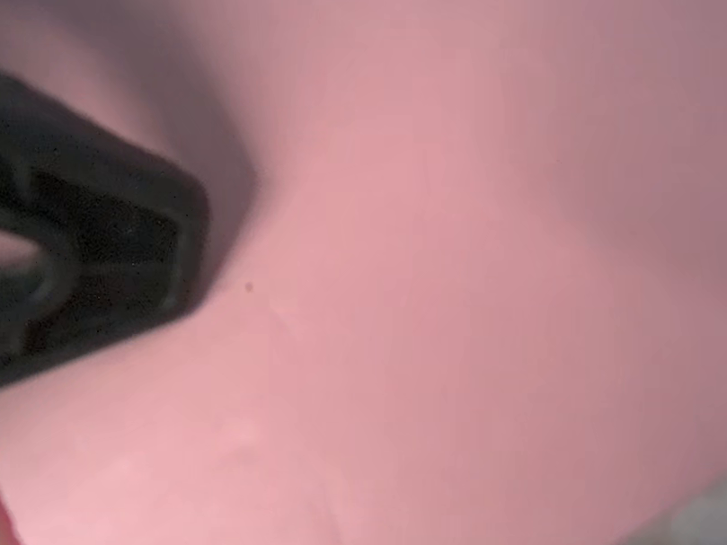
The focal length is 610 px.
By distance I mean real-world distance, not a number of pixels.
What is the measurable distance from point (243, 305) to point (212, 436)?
1.4 cm

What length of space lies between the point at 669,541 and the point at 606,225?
0.180ft

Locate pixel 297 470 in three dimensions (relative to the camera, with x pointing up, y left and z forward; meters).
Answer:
(-0.020, 0.007, 0.062)

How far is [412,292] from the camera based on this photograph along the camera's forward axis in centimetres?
6.4

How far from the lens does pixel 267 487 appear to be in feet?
0.20

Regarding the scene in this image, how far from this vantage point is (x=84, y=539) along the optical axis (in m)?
0.07

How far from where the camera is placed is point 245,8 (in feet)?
0.24

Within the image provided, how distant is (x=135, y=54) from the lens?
2.99 inches

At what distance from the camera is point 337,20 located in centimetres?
7.2

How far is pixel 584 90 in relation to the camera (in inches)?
2.51

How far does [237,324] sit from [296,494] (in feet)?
0.06

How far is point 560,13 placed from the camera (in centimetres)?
6.6

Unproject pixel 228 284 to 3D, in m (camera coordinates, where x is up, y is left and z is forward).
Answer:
(-0.002, 0.015, 0.068)

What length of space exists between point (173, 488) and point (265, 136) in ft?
0.12

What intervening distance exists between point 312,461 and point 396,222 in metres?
0.03

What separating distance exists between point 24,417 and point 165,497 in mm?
20

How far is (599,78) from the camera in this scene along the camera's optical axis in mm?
64

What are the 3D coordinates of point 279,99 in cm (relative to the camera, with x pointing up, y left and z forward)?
(1.8, 0.9, 7.1)
